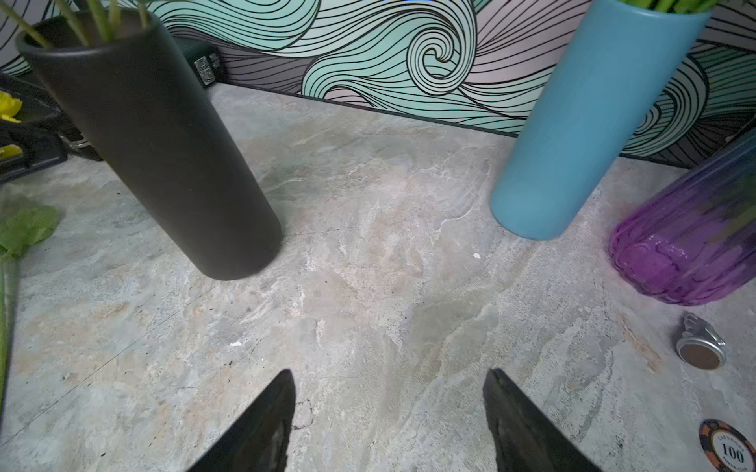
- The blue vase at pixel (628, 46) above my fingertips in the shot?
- Yes.
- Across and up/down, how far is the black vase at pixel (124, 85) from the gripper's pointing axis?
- Shift 155 mm left and 91 mm up.
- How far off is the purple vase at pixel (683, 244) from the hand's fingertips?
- 336 mm away.
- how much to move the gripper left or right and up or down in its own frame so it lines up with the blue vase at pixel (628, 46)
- The gripper should go 175 mm right and 116 mm up.
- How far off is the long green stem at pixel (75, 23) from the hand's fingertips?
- 243 mm away.
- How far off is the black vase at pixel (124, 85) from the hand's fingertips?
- 211 mm away.
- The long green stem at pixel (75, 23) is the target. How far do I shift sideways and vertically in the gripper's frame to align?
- It's 175 mm left and 119 mm up.
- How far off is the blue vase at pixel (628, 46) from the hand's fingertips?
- 268 mm away.
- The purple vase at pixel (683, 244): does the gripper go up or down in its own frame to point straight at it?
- It's down.
